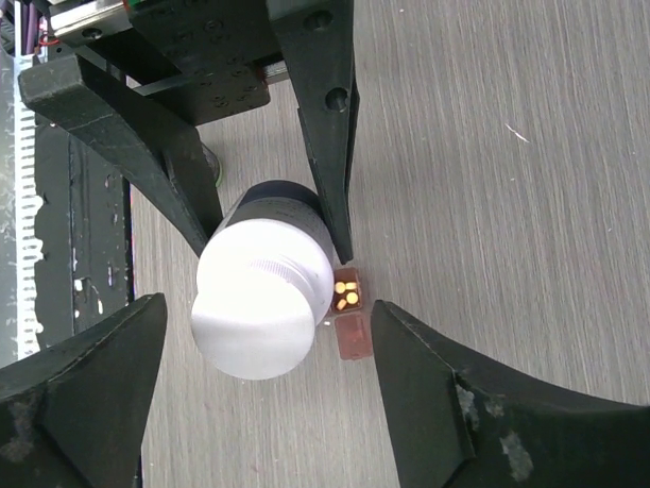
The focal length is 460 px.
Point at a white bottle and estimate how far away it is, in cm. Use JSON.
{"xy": [266, 266], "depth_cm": 13.9}
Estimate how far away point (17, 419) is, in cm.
6.6
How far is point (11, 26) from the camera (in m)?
0.52
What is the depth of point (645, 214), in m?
0.38
